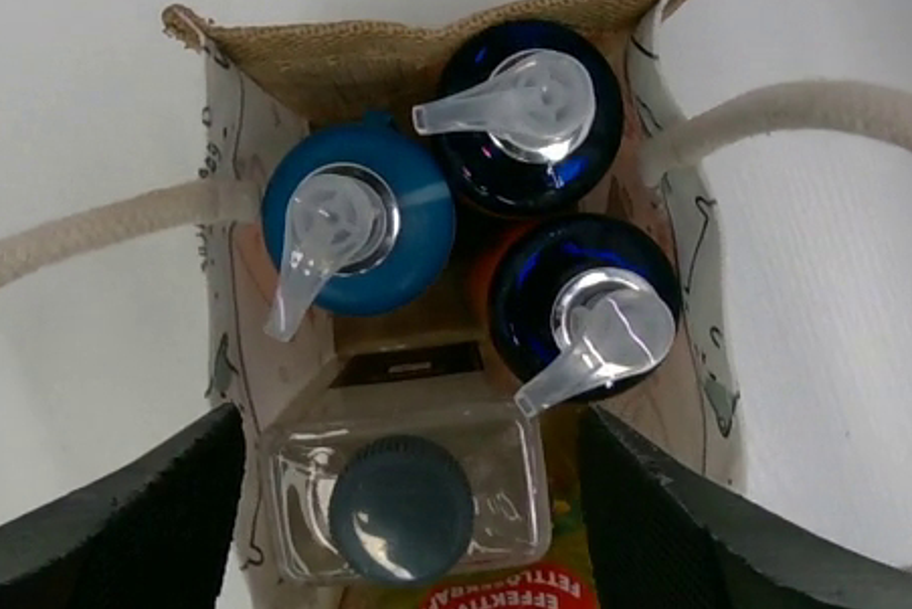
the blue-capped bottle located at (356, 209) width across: 5 cm
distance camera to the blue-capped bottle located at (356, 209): 19 cm
